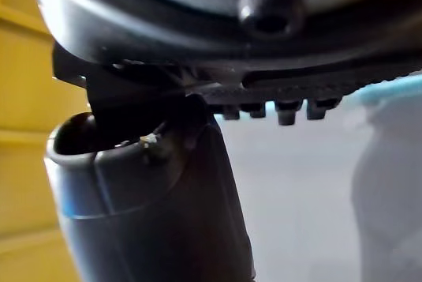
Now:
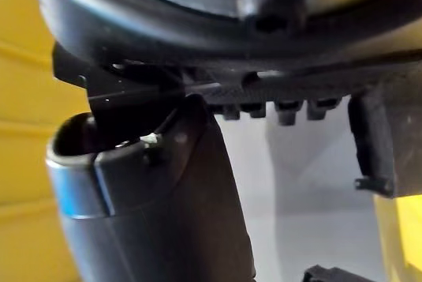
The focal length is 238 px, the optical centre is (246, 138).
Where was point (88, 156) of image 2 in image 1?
on the gripper
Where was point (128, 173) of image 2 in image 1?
on the gripper
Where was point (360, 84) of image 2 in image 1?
on the gripper
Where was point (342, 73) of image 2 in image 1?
on the gripper
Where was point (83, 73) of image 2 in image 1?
on the gripper
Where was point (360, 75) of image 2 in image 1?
on the gripper
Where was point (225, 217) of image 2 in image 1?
on the gripper
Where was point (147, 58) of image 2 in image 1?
on the gripper
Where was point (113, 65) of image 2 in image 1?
on the gripper
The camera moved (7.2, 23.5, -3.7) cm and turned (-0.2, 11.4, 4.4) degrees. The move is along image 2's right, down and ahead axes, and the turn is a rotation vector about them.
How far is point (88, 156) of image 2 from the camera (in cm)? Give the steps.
Same point in image 1: it moves with the camera, so can't triangulate
Depth: about 5.6 cm
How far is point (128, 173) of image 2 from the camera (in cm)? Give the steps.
Same point in image 1: it moves with the camera, so can't triangulate
Depth: about 5.3 cm
